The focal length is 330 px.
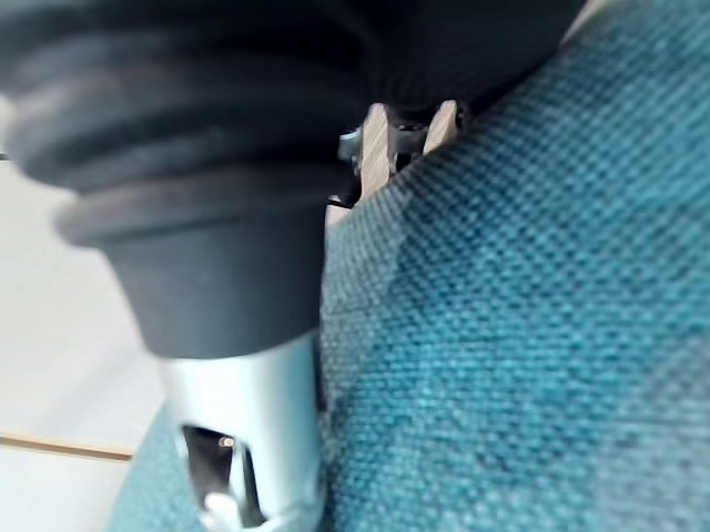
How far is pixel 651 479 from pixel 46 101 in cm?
10.3

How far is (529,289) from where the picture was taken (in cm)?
7.1

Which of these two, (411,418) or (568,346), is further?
(411,418)

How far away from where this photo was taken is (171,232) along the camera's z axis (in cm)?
5.2

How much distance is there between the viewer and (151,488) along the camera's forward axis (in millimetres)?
110

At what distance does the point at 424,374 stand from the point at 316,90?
0.227ft

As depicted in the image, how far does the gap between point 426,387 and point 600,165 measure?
0.062 metres

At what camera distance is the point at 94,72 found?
0.044 meters

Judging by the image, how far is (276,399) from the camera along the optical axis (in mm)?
62

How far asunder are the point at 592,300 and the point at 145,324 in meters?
0.081

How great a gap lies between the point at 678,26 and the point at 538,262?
5.2 centimetres

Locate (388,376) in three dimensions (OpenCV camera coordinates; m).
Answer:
(0.012, 0.027, 0.092)

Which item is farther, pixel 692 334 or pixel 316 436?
pixel 316 436

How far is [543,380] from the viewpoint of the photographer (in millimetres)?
62

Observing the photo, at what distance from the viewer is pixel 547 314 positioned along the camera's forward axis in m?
0.065

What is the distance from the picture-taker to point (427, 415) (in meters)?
0.085

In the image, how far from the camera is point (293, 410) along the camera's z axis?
65 millimetres

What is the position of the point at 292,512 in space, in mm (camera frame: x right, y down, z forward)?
(-11, 47, 67)

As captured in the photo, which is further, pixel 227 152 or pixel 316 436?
pixel 316 436

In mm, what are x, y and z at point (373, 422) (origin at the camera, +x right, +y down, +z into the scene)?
(8, 40, 91)
